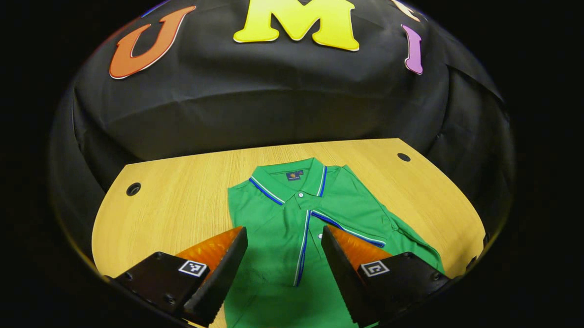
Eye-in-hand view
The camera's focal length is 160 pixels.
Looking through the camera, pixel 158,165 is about 0.336 m away.
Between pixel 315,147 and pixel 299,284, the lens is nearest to pixel 299,284.
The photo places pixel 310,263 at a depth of 0.173 m.
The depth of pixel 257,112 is 0.385 m.
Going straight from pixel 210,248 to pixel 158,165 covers 0.414 m.
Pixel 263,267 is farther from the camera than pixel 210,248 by 0.075 m.
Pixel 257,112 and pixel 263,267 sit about 0.384 m from each other.
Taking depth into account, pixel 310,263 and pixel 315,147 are 0.353 m apart.
